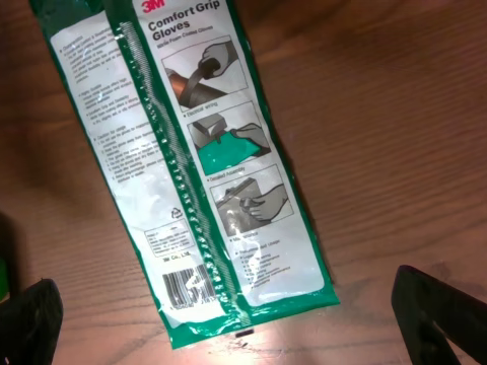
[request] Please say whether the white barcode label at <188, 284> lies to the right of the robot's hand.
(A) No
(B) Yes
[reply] (A) No
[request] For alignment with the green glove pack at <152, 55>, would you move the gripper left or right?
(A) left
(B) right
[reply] (A) left
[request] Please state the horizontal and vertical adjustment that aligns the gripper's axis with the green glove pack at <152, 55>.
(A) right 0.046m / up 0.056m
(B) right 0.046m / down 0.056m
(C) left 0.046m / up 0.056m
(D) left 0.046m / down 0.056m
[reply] (C) left 0.046m / up 0.056m
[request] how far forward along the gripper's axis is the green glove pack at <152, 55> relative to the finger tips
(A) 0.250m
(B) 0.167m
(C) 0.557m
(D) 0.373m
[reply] (B) 0.167m
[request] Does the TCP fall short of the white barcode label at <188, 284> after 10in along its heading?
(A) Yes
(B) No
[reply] (B) No
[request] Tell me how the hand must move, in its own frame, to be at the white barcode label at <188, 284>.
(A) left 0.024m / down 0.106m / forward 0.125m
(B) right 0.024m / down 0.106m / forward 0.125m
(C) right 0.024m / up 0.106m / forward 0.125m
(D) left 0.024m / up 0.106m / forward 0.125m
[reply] (A) left 0.024m / down 0.106m / forward 0.125m
